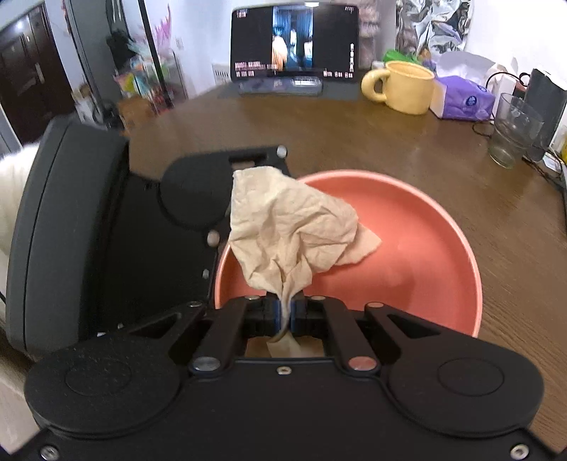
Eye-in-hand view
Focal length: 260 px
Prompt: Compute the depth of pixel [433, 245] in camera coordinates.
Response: 12.0 centimeters.

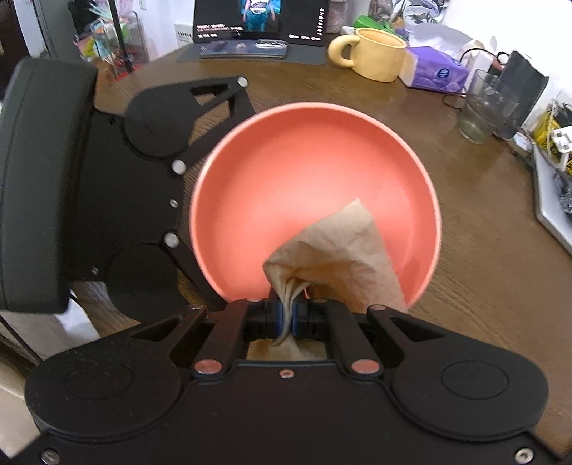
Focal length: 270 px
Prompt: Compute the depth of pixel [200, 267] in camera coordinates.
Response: 13.7 centimeters.

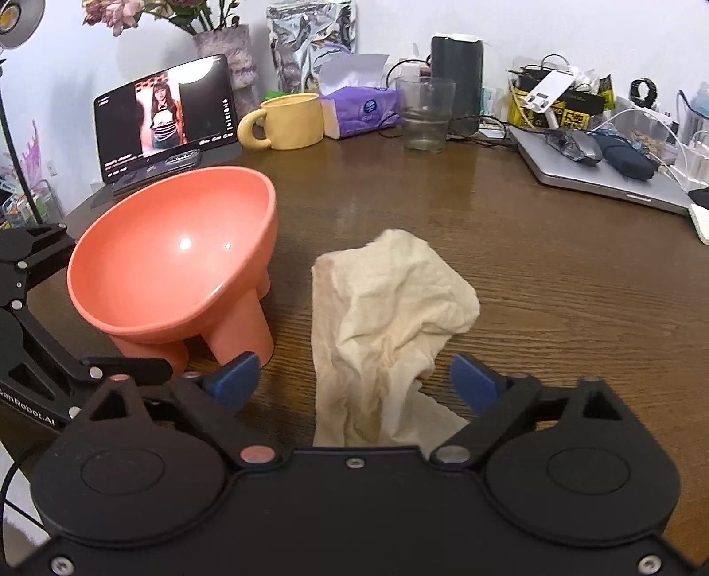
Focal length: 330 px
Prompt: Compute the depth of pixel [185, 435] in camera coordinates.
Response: 5.7 centimeters.

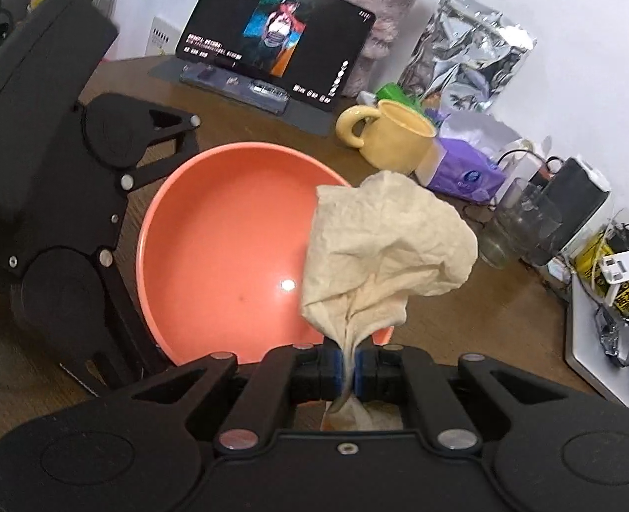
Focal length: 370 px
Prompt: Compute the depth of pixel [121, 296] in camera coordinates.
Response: 14.2 centimeters.

